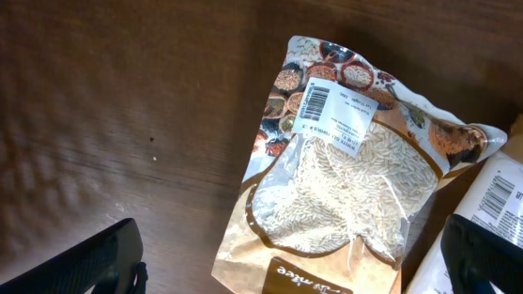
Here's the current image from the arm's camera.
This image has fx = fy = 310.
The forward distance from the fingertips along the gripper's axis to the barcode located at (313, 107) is 12 cm.
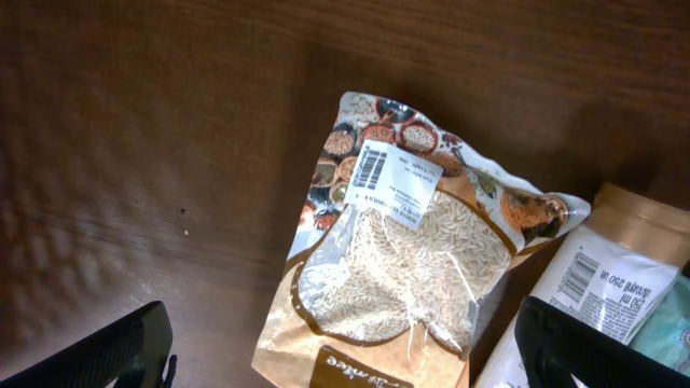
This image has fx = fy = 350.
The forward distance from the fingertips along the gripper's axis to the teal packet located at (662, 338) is 8 cm.
